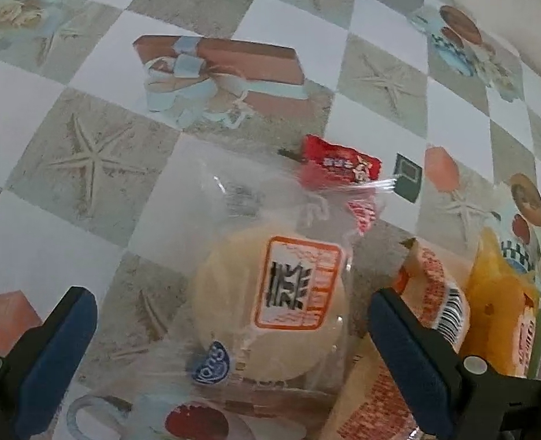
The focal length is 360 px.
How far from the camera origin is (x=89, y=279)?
13.0 centimetres

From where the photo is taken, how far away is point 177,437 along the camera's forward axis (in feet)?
0.41

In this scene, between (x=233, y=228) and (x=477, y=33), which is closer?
(x=233, y=228)

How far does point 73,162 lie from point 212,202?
66mm

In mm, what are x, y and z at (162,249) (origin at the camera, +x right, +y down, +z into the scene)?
(-44, 13, 143)

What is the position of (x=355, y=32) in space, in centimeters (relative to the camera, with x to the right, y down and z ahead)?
(6.1, -12.5, 21.3)

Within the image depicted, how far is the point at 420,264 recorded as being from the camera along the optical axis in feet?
0.45

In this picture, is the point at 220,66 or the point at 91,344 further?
the point at 220,66

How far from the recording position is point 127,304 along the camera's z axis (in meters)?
0.13

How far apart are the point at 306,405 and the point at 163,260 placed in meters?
0.09

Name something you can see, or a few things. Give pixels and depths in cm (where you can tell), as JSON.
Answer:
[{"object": "checkered oilcloth table", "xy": [0, 97], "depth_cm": 13.4}, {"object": "clear-wrapped round pastry", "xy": [272, 311]}]

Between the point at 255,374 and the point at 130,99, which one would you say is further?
the point at 130,99

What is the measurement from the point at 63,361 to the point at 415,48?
0.909 feet

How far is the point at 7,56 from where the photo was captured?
13.9cm

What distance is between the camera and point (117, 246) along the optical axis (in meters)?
0.14

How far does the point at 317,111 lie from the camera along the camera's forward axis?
18.3cm

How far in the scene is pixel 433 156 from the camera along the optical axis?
200mm

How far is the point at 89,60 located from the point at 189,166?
8.1cm
